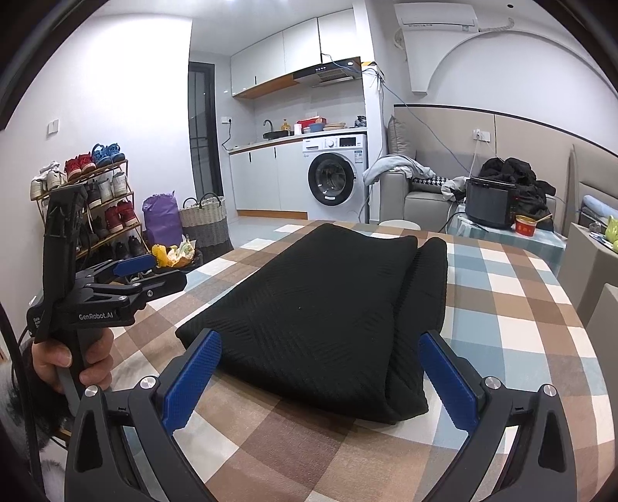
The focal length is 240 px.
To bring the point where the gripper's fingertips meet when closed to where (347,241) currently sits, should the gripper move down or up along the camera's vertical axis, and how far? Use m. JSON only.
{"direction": "up", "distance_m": 0.080}

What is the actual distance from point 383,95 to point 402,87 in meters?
0.500

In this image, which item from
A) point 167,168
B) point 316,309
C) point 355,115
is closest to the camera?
point 316,309

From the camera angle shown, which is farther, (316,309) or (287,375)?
(316,309)

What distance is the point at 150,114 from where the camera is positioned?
1524mm

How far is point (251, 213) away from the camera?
325.3cm

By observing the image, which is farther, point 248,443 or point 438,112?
point 438,112

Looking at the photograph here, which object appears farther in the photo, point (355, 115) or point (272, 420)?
point (355, 115)

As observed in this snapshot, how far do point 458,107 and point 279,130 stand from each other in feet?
7.913

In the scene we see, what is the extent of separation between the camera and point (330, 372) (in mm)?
169

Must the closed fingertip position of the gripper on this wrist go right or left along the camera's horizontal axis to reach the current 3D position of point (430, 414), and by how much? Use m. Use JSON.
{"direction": "right", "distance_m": 0.093}

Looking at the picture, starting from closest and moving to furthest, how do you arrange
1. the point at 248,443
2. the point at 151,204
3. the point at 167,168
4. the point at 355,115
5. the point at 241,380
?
the point at 248,443
the point at 241,380
the point at 151,204
the point at 167,168
the point at 355,115

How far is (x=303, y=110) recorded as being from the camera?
2711 mm

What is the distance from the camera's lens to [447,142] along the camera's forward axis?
2061 millimetres

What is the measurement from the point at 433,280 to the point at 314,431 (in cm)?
23.9

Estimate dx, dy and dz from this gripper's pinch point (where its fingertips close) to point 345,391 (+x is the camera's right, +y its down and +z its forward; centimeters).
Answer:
(1.8, 5.2, 2.0)

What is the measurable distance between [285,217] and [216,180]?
48.39 inches

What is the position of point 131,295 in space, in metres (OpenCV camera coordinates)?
(-0.189, 0.030, 0.185)

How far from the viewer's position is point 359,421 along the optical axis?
0.523 ft

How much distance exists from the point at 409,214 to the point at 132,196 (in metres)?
2.107

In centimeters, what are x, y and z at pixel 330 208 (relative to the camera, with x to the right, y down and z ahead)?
(13.1, -60.1, 246.9)

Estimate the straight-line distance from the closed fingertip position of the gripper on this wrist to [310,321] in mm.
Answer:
112

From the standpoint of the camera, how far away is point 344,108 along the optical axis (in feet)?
7.973

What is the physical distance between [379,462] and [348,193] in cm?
224.2

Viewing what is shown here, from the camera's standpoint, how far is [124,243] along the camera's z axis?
1315 millimetres

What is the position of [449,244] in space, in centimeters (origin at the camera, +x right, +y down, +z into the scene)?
(30.3, -4.9, 48.8)

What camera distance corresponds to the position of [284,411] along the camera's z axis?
173 millimetres
